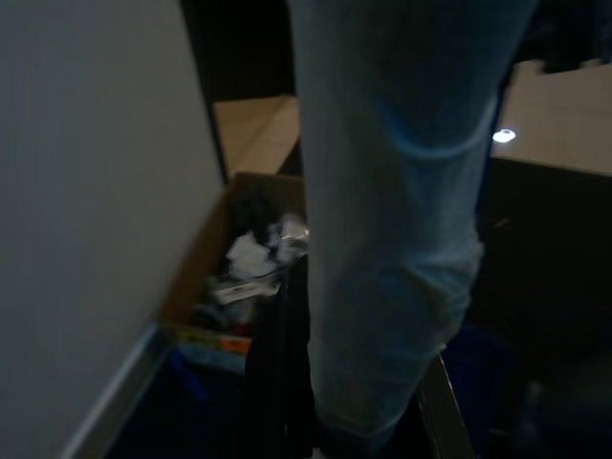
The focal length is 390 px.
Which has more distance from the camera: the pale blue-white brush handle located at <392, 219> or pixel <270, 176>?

Pixel <270, 176>.

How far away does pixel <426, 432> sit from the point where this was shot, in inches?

Roughly 2.5 inches.

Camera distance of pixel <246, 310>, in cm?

Roughly 69.2 centimetres.

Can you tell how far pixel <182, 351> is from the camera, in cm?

Roughly 68.4 centimetres.

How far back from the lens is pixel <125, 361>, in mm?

Roughly 627 millimetres.

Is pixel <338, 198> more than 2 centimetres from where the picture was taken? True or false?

True.

